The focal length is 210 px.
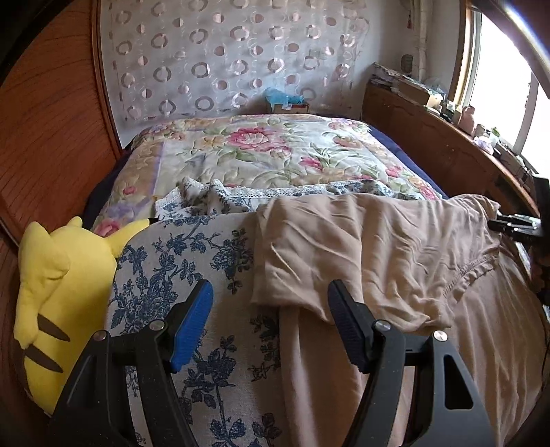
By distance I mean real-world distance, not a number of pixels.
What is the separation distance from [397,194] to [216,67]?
1597 millimetres

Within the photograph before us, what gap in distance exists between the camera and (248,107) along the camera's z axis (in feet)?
5.310

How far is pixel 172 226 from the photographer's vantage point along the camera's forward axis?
189mm

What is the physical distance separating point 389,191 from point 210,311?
27.52 inches

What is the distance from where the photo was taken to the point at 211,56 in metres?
1.202

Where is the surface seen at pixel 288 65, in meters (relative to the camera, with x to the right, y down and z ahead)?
(0.158, -1.409, 1.403)

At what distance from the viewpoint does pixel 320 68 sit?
4.720 feet

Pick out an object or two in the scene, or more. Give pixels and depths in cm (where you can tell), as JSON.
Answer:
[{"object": "wooden cabinet", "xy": [437, 141], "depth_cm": 108.8}, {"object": "yellow plush toy", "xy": [58, 296]}, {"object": "wooden panel", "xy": [45, 138]}, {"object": "floral quilt", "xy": [261, 151], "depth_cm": 82.1}, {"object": "sheer curtain", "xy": [227, 58], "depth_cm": 125.7}, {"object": "bright window", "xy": [498, 86]}]

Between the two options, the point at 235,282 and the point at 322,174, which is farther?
the point at 322,174

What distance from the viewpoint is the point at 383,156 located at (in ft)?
3.009

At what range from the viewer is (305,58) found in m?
1.360

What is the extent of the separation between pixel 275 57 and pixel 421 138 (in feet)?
4.397

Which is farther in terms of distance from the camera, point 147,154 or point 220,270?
point 147,154

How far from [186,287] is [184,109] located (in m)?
1.828

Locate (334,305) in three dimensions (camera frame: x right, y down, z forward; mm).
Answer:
(32, 36, 98)

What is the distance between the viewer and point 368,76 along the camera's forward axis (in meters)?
1.517

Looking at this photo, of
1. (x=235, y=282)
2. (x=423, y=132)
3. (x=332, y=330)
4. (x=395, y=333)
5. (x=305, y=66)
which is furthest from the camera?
(x=305, y=66)

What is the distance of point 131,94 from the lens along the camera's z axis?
1220 mm
